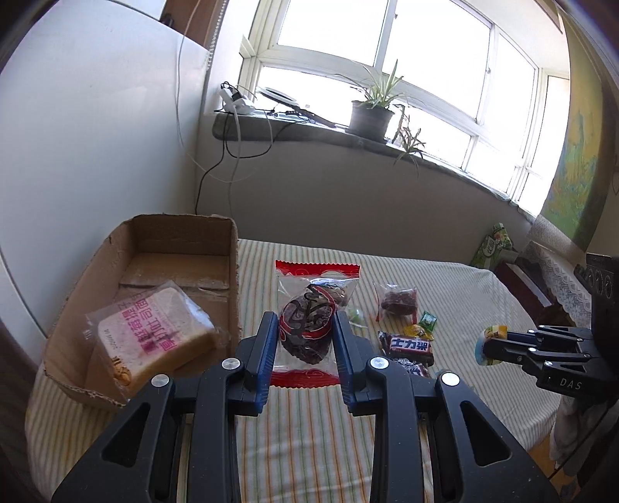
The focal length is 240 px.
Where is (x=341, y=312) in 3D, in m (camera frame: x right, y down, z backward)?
(0.018, 0.028, -0.117)

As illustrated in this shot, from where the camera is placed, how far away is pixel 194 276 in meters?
0.29

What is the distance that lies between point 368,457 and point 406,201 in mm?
739

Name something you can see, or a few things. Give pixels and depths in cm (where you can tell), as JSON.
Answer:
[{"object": "dark pastry", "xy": [308, 329], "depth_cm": 11.6}, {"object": "open cardboard box", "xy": [232, 271]}, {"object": "wrapped bread slice", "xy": [155, 341], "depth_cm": 16.2}]

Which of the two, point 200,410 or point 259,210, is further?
point 259,210

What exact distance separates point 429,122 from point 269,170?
1.31m

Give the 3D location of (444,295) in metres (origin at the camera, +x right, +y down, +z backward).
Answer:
(0.252, 0.069, -0.375)

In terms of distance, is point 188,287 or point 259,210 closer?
point 188,287

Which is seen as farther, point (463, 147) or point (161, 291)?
point (463, 147)

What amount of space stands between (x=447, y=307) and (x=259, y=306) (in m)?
0.31

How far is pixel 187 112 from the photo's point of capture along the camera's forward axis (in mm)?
457

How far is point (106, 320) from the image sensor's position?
15.0 centimetres

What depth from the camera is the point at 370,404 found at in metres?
0.07

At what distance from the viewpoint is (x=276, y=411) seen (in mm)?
175

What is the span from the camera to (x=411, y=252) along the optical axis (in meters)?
0.84

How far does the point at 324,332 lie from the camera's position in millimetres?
116

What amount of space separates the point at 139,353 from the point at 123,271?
167mm

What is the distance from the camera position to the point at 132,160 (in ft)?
0.99
